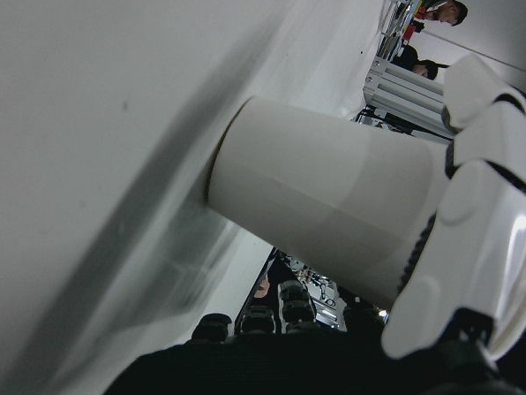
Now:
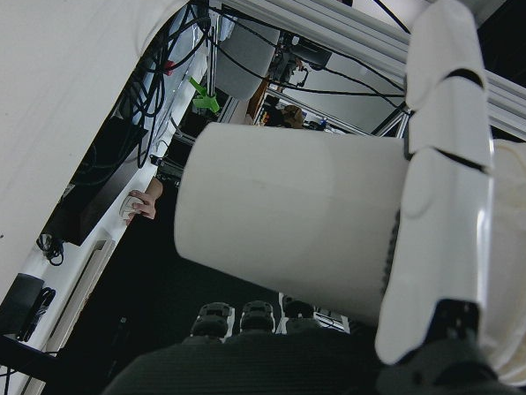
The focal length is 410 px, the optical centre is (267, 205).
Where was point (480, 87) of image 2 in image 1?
on the gripper
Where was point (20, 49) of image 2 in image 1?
hidden
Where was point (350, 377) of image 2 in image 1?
on the gripper
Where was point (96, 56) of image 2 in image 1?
hidden
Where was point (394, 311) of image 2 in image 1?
on the gripper
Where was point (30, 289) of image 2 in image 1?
hidden
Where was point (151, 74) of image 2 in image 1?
hidden
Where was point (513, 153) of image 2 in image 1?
moved
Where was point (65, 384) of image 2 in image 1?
out of view
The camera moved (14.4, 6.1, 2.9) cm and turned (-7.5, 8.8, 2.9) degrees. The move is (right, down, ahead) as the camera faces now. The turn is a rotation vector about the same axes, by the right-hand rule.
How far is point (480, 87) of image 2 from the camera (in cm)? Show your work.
In image 1: it moves with the camera, so can't triangulate
Estimated depth ~ 8.2 cm
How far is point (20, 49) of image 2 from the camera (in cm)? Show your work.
In image 1: hidden, so can't triangulate
Estimated depth ~ 31.1 cm
